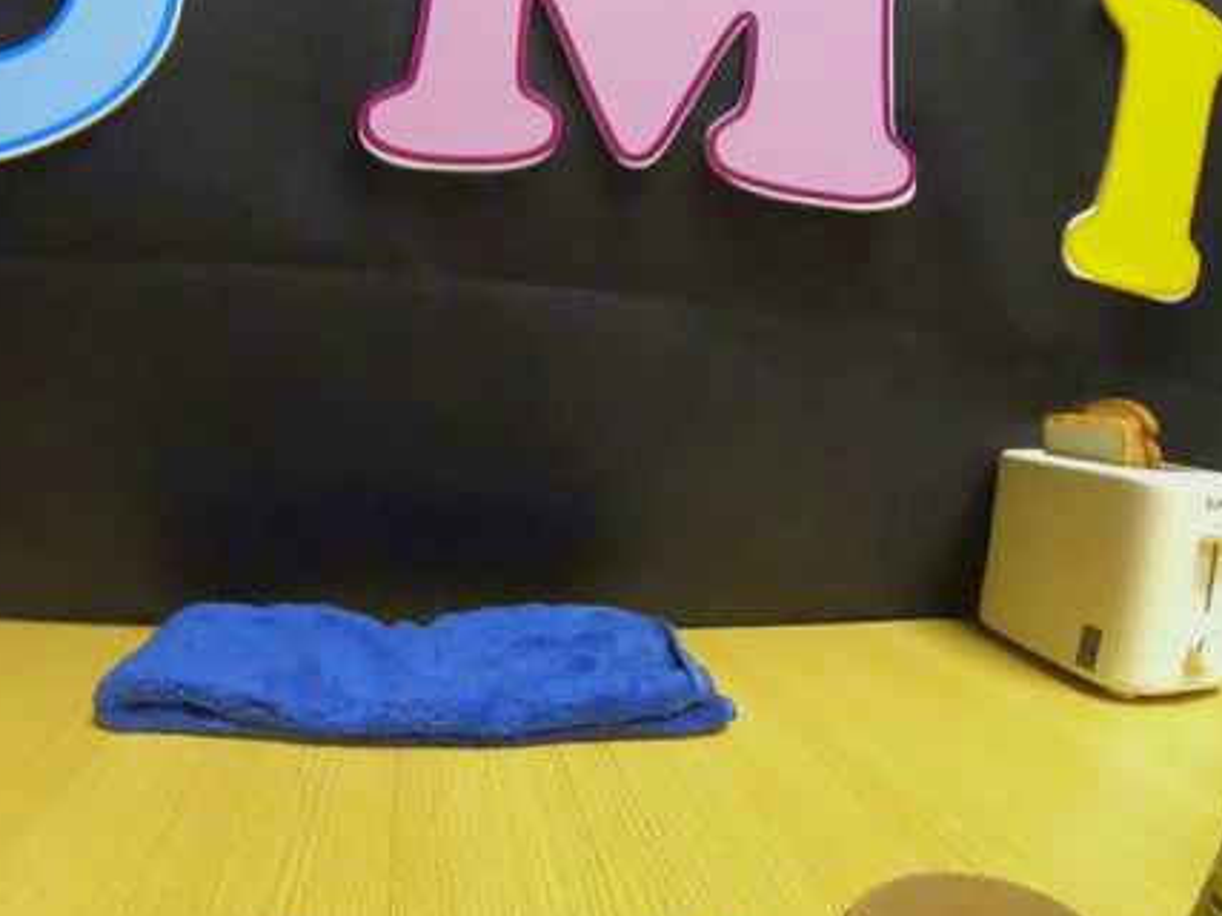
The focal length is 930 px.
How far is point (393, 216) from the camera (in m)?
0.553
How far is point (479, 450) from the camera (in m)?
0.625
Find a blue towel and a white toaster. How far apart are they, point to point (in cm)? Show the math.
Blue towel: at (496, 676), depth ≈ 53.5 cm
White toaster: at (1120, 539), depth ≈ 54.8 cm
Difference across the image ≈ 43.9 cm
Depth difference = 54.8 - 53.5 = 1.3 cm
Straight-line distance = sqrt(difference across the image^2 + depth difference^2) = sqrt(43.9^2 + 1.3^2) = 43.9 cm
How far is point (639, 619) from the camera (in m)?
0.631
